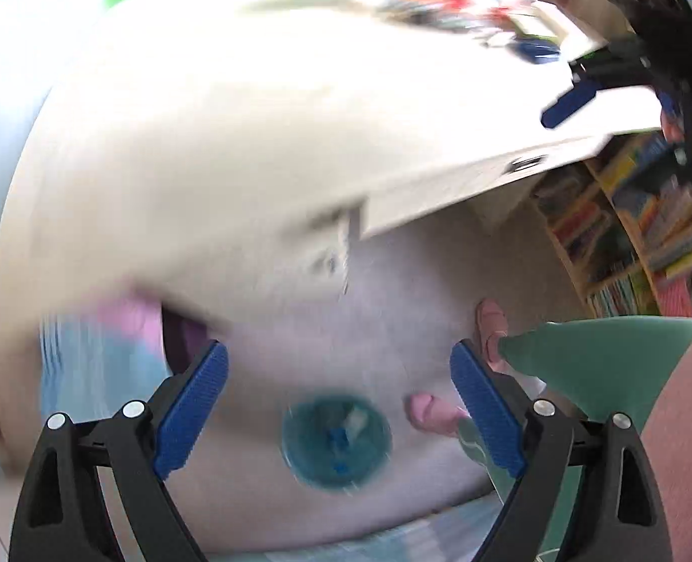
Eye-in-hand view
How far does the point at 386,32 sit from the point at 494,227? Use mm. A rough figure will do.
~821 millimetres
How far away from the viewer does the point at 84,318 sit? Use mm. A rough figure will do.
~520 millimetres
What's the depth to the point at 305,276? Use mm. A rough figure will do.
~559 millimetres
